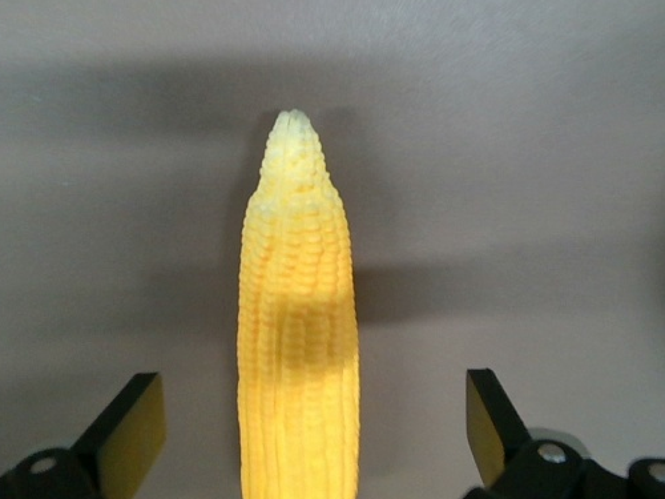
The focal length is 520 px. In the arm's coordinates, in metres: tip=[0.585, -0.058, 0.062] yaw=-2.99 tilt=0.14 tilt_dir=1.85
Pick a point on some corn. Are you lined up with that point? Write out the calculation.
Corn: pixel (298, 335)
Where the gripper would land: (318, 348)
Error right in the image ≈ -0.006 m
Error up in the image ≈ 0.005 m
Image right, in the arm's axes = (cos(yaw), sin(yaw)) = (cos(-2.99), sin(-2.99)) = (-0.989, -0.151)
Image up, in the arm's axes = (-sin(yaw), cos(yaw)) = (0.151, -0.989)
Move = error right × image right + error up × image up = -0.006 × (-0.989, -0.151) + 0.005 × (0.151, -0.989) = (0.007, -0.004) m
Target = tip + move = (0.585, -0.058) + (0.007, -0.004) = (0.592, -0.062) m
Distance to move = √(0.007² + (-0.004)²) = 0.008 m
Lined up (within 0.02 m)? 0.008 < 0.02, so yes
